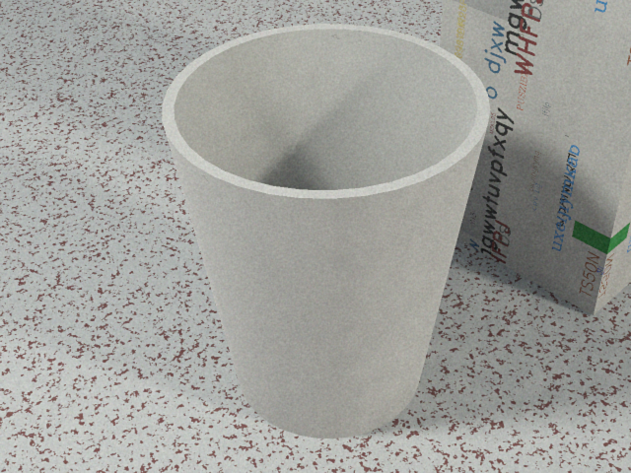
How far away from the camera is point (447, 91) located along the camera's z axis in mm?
259

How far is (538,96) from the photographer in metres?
0.291

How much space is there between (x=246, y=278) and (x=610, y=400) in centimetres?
12.3

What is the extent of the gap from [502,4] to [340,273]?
10.6 centimetres

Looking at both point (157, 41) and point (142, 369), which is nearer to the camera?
point (142, 369)

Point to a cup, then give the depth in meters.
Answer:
[326,257], 0.225 meters

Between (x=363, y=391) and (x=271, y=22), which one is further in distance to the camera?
(x=271, y=22)

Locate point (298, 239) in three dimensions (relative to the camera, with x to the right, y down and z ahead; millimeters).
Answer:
(-4, 1, 221)

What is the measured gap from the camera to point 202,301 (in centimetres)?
32.7

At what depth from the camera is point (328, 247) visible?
0.729 ft

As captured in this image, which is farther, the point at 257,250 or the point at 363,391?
the point at 363,391

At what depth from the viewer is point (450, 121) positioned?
26.1 centimetres

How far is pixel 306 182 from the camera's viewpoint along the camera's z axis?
0.296 m

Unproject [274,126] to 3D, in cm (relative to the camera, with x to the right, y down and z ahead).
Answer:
(-1.2, -3.2, 28.3)

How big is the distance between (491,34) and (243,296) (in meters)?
0.114

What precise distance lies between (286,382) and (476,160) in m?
0.080

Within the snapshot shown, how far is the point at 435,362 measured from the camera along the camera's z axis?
11.96 inches

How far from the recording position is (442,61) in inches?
10.17
